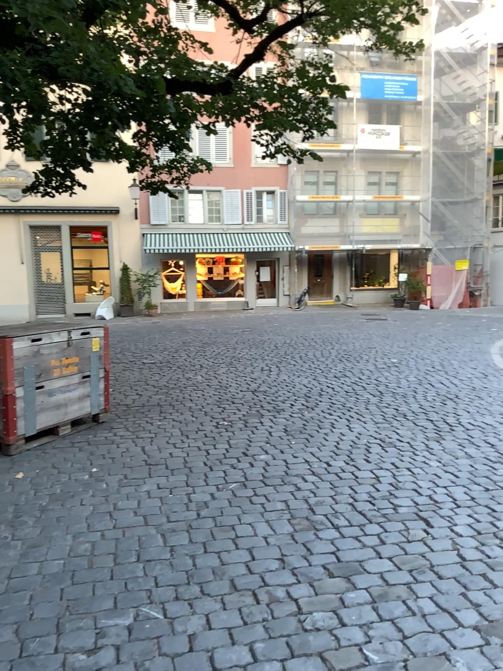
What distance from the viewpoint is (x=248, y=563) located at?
8.96 ft

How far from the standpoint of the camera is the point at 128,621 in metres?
2.29

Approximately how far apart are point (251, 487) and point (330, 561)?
3.43 ft

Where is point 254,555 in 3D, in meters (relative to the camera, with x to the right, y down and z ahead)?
(0.02, 1.15, 2.81)

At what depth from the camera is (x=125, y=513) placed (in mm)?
3301

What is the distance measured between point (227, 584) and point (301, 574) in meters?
0.35

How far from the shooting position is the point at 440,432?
4906 mm

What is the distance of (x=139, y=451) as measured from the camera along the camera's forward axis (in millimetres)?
4484

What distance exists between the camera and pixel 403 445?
4586 mm

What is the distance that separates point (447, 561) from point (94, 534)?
6.09ft

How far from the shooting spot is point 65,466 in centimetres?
410

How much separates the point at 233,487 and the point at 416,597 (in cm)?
154

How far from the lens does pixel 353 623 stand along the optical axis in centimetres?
226

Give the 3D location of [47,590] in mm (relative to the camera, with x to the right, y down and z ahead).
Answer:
(-923, 1187, 2521)

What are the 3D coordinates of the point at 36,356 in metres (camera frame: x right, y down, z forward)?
(-1.79, 0.24, 4.66)

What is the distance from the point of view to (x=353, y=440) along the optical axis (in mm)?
4742
